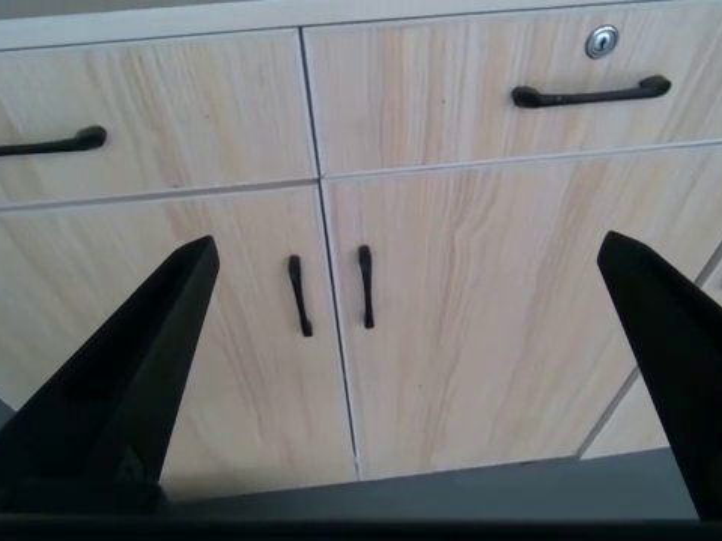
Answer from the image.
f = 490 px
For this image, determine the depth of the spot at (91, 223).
Roughly 44.5 centimeters.
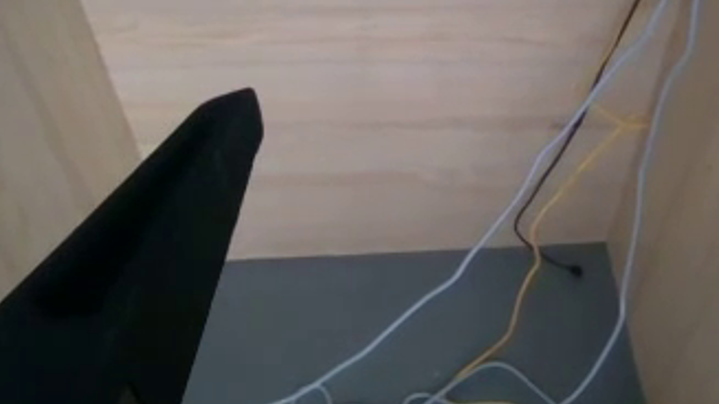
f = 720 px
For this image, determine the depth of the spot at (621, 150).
Roughly 108.7 centimeters.
